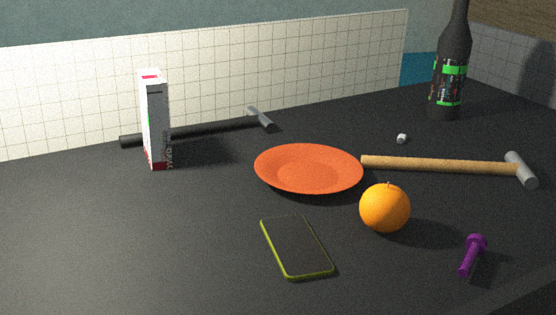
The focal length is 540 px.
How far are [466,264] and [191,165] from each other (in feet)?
1.756

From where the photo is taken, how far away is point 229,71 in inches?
60.11

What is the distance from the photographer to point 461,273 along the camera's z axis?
2.466 ft

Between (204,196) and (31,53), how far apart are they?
61.3cm

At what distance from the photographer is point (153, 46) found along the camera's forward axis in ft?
4.537

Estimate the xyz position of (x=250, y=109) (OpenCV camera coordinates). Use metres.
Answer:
(-0.065, -0.112, 1.250)

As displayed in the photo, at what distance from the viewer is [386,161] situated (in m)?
1.041

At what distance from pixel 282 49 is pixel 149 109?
712 mm

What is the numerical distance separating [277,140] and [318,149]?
0.376ft

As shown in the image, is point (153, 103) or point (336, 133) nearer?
point (153, 103)

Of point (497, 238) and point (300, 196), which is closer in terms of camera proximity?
point (497, 238)

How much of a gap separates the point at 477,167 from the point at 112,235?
67.7 cm

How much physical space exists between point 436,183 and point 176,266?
51.6 cm

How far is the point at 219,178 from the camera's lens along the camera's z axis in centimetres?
100.1

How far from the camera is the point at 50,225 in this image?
84.6 centimetres

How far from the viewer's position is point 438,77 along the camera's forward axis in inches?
49.43

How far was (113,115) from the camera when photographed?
1.403m

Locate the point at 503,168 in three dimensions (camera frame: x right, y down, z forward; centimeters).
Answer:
(43.3, 2.2, 103.4)

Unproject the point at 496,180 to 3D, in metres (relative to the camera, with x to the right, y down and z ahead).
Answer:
(0.418, 0.043, 1.031)

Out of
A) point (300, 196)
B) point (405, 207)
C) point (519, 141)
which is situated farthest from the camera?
point (519, 141)

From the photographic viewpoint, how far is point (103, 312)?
680 mm

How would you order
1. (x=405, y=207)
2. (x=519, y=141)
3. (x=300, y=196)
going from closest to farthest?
(x=405, y=207) → (x=300, y=196) → (x=519, y=141)
